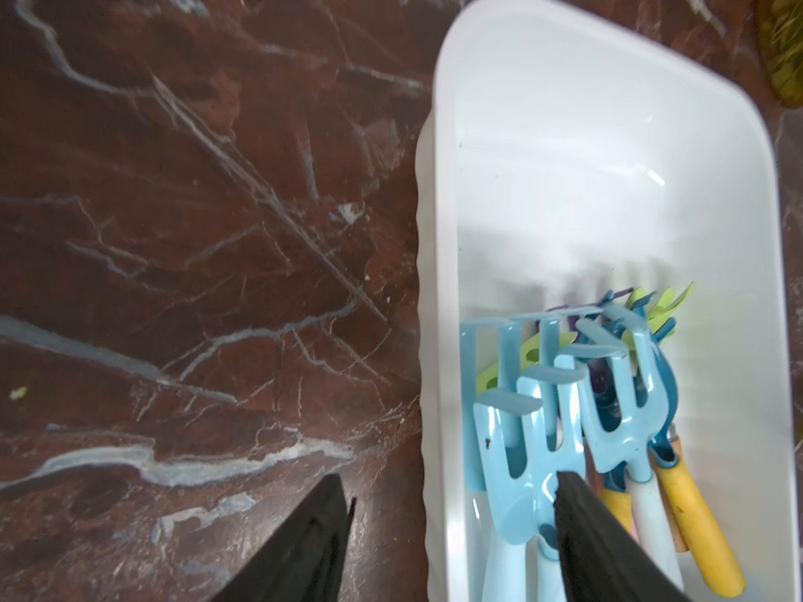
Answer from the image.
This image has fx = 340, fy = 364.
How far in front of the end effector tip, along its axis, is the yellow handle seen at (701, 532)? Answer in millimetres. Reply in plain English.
The along-axis distance from the fingertips to the yellow handle seen at (701, 532) works out to 72 millimetres.
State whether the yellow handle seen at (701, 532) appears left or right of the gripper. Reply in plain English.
For alignment with the yellow handle seen at (701, 532), the direction of travel is right.
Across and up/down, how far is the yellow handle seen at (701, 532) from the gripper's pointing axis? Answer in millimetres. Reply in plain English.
To line the gripper up with the yellow handle seen at (701, 532) in its own frame, it should move 167 millimetres to the right and 143 millimetres down.
